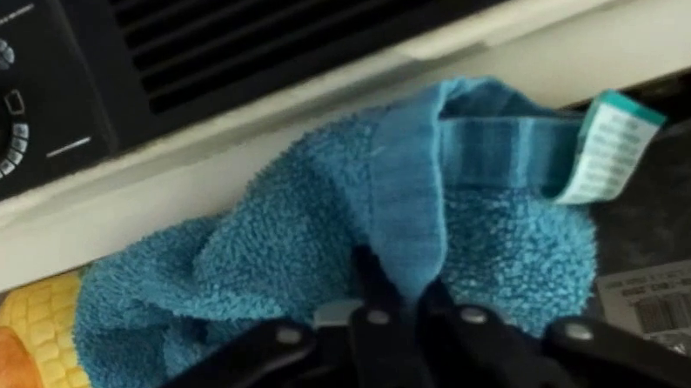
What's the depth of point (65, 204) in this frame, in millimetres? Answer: 195 millimetres
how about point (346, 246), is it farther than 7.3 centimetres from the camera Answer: yes
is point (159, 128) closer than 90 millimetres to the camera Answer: no
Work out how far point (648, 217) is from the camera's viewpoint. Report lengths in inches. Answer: 12.9 inches
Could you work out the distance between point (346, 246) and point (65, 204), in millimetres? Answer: 94 millimetres
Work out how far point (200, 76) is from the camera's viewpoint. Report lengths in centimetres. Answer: 15.9 centimetres
